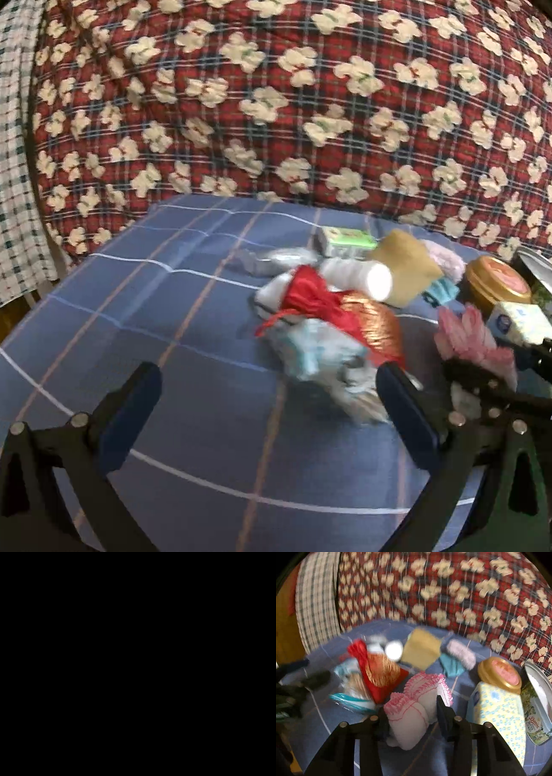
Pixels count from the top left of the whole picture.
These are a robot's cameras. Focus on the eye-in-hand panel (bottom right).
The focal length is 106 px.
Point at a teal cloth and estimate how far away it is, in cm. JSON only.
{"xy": [452, 666], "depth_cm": 21.0}
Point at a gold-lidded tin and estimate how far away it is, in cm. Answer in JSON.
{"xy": [500, 672], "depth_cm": 15.4}
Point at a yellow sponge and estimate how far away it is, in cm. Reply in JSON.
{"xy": [421, 650], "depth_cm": 17.7}
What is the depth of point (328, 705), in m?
0.132
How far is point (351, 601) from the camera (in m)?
0.525
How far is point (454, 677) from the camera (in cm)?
21.0
